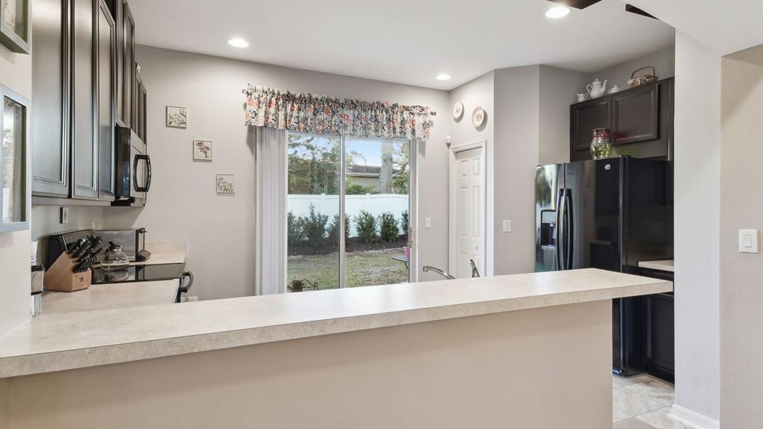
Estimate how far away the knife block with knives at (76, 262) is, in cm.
221.7
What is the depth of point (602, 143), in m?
3.842
